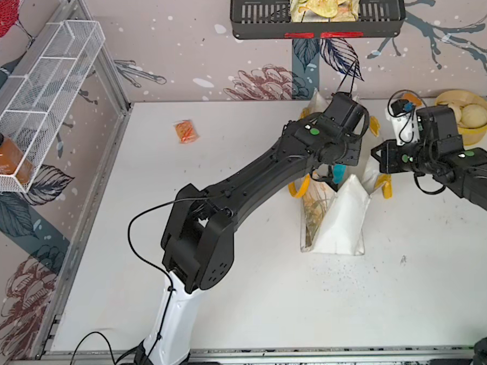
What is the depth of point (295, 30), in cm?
90.4
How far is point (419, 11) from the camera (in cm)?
106.2
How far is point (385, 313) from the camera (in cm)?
83.7
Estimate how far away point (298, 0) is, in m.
0.893
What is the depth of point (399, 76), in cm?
122.7
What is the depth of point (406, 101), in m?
0.795
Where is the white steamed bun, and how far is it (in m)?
(471, 115), 1.113 m
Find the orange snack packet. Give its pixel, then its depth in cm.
(187, 133), 113.2 cm
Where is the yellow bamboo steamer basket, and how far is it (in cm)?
(474, 114), 111.4 cm
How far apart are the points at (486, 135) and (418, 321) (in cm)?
57.5
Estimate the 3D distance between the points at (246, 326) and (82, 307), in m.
0.352
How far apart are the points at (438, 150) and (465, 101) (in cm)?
58.6
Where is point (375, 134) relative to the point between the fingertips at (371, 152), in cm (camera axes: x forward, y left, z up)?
0.7, -1.1, 4.0
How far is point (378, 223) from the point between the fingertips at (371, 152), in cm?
19.9
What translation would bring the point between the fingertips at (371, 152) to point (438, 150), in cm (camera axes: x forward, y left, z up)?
-20.6, -7.5, 1.3
